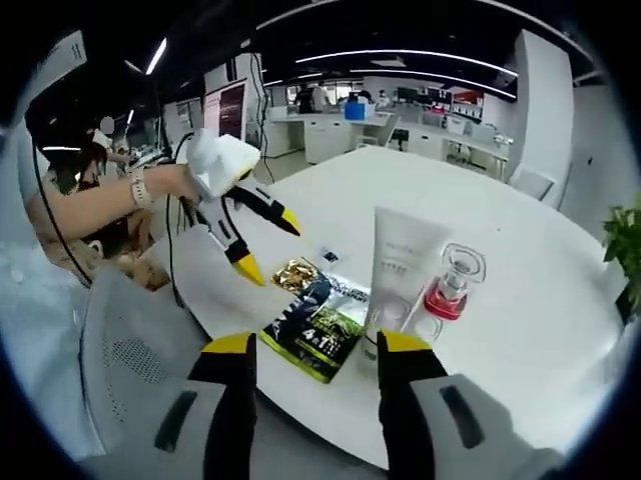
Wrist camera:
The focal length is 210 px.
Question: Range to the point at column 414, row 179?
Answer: 68.3 centimeters

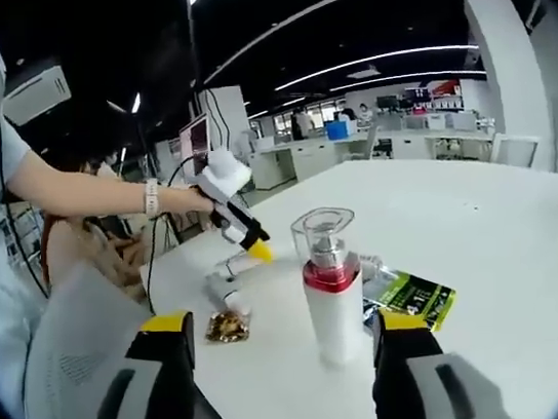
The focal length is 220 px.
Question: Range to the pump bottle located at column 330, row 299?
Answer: 14.1 centimeters

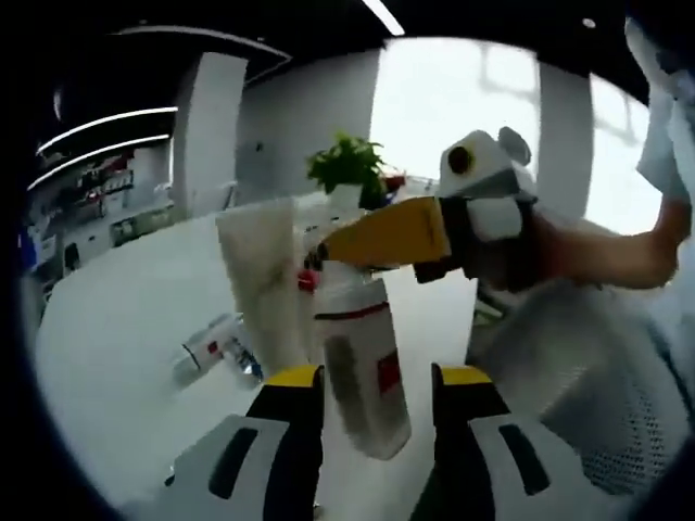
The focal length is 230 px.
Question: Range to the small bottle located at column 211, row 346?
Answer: 21.4 centimeters

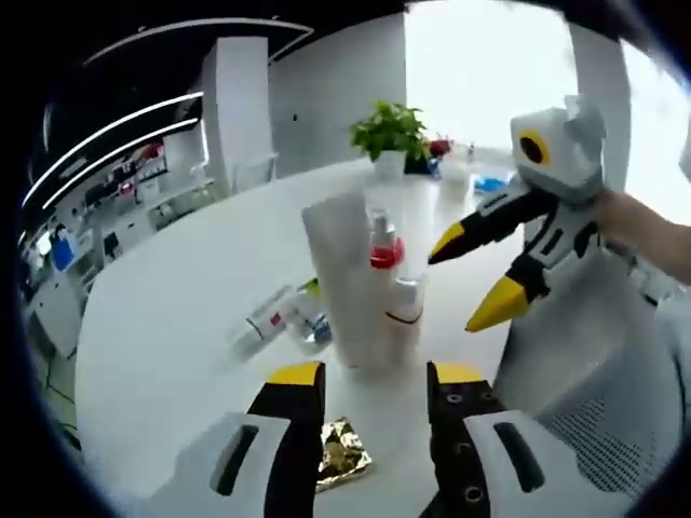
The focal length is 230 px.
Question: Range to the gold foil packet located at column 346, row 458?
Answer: 14.8 centimeters

